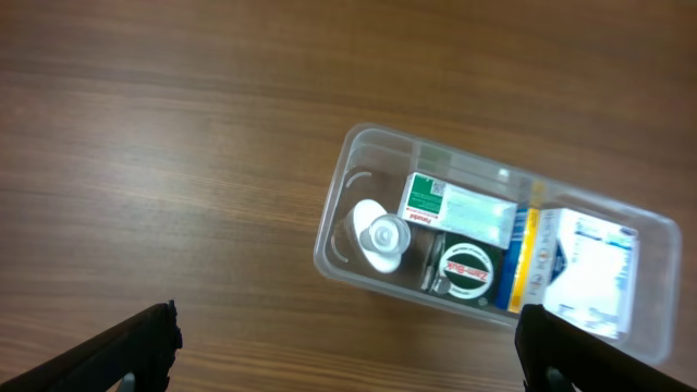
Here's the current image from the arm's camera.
Euclidean distance to the container @ (386,154) from fingertips: 262 millimetres
